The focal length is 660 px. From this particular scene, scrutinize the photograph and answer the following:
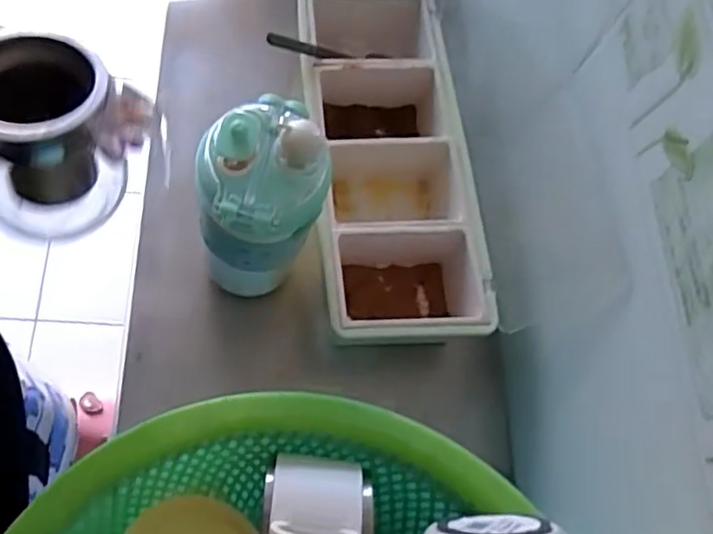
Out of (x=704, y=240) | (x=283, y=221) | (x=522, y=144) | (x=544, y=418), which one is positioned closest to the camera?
(x=704, y=240)

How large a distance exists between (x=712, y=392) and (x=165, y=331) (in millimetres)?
345

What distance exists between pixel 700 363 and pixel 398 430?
14.6cm

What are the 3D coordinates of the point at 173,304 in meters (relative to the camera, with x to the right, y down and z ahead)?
(-0.143, 0.029, 0.496)

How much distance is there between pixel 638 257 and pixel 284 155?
19.8 centimetres

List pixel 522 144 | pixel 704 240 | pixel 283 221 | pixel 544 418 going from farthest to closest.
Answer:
pixel 522 144
pixel 544 418
pixel 283 221
pixel 704 240

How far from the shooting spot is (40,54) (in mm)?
308

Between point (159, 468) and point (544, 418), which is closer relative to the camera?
point (159, 468)

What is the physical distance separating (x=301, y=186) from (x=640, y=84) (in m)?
0.194

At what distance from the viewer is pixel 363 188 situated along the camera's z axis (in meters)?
0.575

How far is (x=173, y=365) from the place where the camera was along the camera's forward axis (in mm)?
492

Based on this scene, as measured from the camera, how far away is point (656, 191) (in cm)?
37.2

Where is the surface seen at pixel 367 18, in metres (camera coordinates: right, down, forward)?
(0.008, -0.223, 0.585)

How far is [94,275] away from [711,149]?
1.165m

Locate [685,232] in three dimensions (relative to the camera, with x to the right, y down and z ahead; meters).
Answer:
(0.156, -0.018, 0.349)

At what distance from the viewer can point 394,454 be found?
37.9 centimetres

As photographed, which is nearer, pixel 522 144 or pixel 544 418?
pixel 544 418

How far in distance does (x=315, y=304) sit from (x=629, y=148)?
0.804 ft

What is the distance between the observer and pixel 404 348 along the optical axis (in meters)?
0.538

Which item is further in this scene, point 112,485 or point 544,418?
point 544,418

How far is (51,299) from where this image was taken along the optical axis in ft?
4.000

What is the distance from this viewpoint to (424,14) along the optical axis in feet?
1.882

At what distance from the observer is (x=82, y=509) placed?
33.3cm
